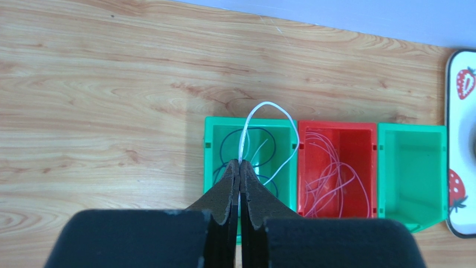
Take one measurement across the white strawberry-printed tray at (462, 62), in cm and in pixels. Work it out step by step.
Physical size ≈ 35.0 cm
Edges: (460, 50), (460, 236)
Size in pixels = 236 - 50 = 186 px
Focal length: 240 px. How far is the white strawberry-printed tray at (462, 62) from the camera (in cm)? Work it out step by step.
Distance from the camera = focal length · physical size / size in pixels = 240 · 35.0 / 186 = 45.2 cm
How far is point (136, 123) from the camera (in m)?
0.353
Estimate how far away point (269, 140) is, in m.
0.385
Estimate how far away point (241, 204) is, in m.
0.086
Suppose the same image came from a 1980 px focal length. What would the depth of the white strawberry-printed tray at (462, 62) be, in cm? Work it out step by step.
Distance from the camera = focal length · physical size / size in pixels = 1980 · 35.0 / 186 = 372.6 cm
